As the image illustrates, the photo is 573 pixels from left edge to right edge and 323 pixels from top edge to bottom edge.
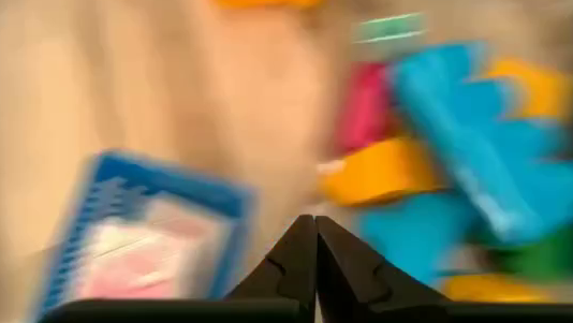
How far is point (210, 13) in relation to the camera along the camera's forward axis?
12.63 inches

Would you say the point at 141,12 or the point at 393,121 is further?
the point at 141,12

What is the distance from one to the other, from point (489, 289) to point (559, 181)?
0.07 m

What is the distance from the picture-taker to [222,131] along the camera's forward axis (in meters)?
0.29

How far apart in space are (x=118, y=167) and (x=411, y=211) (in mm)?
192

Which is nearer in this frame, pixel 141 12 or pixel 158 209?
pixel 158 209

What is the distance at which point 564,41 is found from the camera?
0.933 feet

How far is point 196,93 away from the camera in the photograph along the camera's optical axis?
11.82 inches

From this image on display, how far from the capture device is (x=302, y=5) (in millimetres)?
310

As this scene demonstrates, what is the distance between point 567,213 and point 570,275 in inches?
1.97

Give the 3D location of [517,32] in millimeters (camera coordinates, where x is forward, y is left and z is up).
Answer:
(290, -191, 106)

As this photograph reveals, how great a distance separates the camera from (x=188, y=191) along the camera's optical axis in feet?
0.74

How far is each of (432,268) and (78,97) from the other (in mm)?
317

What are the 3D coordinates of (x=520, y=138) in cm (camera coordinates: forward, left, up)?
(19.8, -13.3, 1.3)

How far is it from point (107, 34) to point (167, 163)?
14.5 cm

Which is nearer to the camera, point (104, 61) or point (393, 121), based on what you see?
point (393, 121)

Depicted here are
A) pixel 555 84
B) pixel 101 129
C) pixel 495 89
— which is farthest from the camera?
pixel 101 129

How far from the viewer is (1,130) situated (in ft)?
1.01

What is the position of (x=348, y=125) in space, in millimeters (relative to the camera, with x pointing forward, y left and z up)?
(246, -43, 25)

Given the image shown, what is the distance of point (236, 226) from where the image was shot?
210mm

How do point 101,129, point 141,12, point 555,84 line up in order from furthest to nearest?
point 141,12 → point 101,129 → point 555,84

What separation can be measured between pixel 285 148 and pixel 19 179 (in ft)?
0.76

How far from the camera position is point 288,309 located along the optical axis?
0.111 ft
